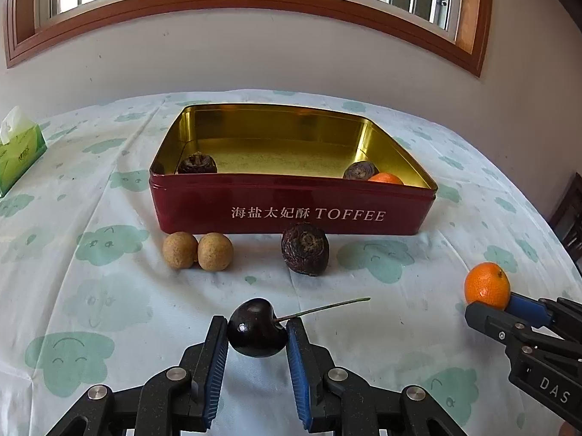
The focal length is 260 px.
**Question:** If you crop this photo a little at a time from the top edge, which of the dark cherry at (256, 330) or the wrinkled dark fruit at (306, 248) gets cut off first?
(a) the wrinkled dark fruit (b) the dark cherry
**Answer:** (a) the wrinkled dark fruit

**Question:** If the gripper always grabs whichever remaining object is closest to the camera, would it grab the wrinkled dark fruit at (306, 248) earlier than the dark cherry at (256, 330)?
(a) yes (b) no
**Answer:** (b) no

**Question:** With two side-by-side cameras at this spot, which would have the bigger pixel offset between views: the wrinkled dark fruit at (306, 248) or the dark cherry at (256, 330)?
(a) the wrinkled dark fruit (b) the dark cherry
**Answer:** (b) the dark cherry

